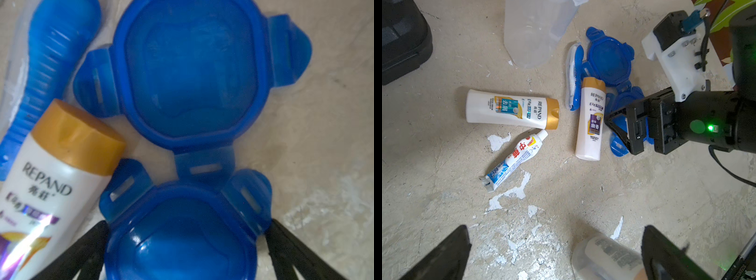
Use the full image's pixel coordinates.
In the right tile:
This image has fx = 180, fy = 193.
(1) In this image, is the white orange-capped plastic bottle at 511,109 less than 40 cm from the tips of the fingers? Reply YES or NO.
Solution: YES.
